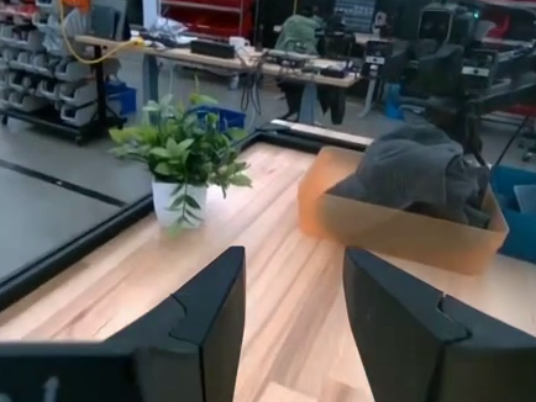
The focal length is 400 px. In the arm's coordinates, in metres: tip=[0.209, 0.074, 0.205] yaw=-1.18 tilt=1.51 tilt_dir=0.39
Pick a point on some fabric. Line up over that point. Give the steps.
Fabric: pixel (414, 176)
Going straight down, the gripper lands: below the image
Error right in the image ≈ 0.179 m
Error up in the image ≈ 0.349 m
Image right, in the arm's axes = (cos(yaw), sin(yaw)) = (cos(-1.18), sin(-1.18)) = (0.381, -0.925)
Image up, in the arm's axes = (-sin(yaw), cos(yaw)) = (0.925, 0.381)
Move = error right × image right + error up × image up = 0.179 × (0.381, -0.925) + 0.349 × (0.925, 0.381) = (0.391, -0.033) m
Target = tip + move = (0.209, 0.074) + (0.391, -0.033) = (0.600, 0.041) m
Distance to move = √(0.391² + (-0.033)²) = 0.392 m
Lined up before the move (within 0.02 m)? 0.392 ≥ 0.02, so no
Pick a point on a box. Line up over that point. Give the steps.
Box: pixel (447, 244)
Going straight down, the gripper lands: below the image
Error right in the image ≈ 0.231 m
Error up in the image ≈ 0.324 m
Image right, in the arm's axes = (cos(yaw), sin(yaw)) = (cos(-1.18), sin(-1.18)) = (0.381, -0.925)
Image up, in the arm's axes = (-sin(yaw), cos(yaw)) = (0.925, 0.381)
Move = error right × image right + error up × image up = 0.231 × (0.381, -0.925) + 0.324 × (0.925, 0.381) = (0.388, -0.090) m
Target = tip + move = (0.209, 0.074) + (0.388, -0.090) = (0.597, -0.016) m
Distance to move = √(0.388² + (-0.090)²) = 0.398 m
Lined up before the move (within 0.02 m)? 0.398 ≥ 0.02, so no
